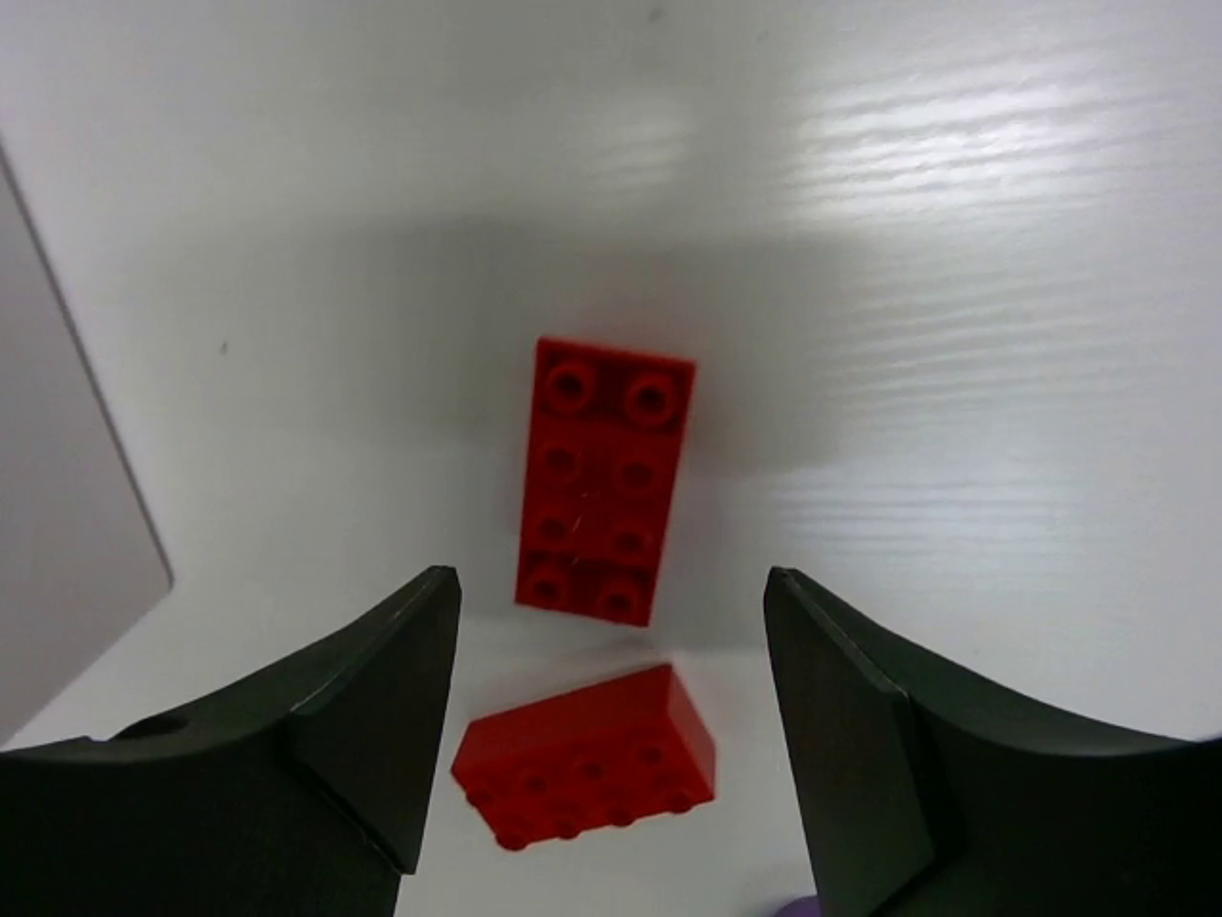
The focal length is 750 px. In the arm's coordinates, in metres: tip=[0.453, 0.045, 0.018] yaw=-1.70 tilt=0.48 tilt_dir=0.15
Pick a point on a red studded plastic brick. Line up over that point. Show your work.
Red studded plastic brick: pixel (617, 753)
Where the gripper would land: (619, 547)
Gap right in the image ≈ 0.000 m
Gap up in the image ≈ -0.061 m
Image right, in the arm's axes = (cos(yaw), sin(yaw)) = (cos(-1.70), sin(-1.70)) = (-0.129, -0.992)
Image up, in the arm's axes = (-sin(yaw), cos(yaw)) = (0.992, -0.129)
Move = gap right * image right + gap up * image up = 0.000 * (-0.129, -0.992) + (-0.061) * (0.992, -0.129) = (-0.061, 0.008) m
Goal = tip + move = (0.453, 0.045) + (-0.061, 0.008) = (0.392, 0.053) m
Distance to move = sqrt((-0.061)^2 + 0.008^2) = 0.062 m
Lined up before the move (within 0.02 m)? 0.062 >= 0.02, so no
